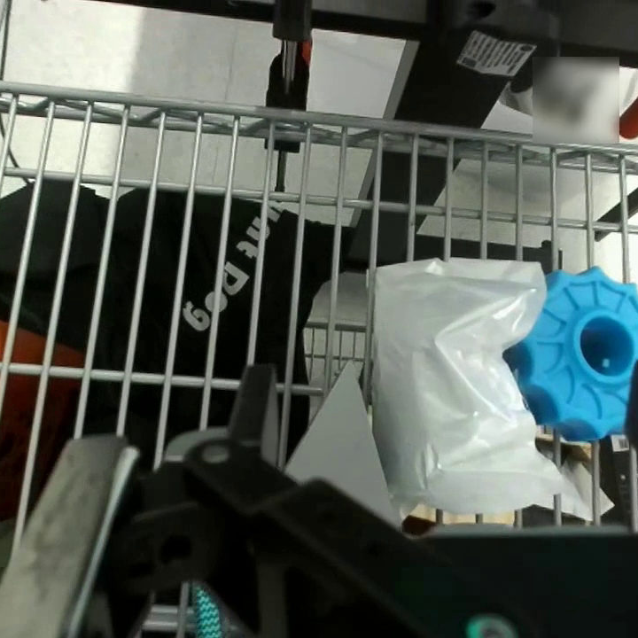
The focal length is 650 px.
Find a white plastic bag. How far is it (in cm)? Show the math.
Location: (458, 307)
Endpoints: (450, 260), (474, 512)
Span in the image = sqrt((474 - 450)^2 + (512 - 260)^2) = 253 px
True span: about 11.6 cm
Distance = focal length * true span / span in the image = 650 * 11.6 / 253 = 29.8 cm
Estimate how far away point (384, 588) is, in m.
0.075
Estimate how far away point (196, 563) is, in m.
0.116
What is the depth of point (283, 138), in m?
0.370
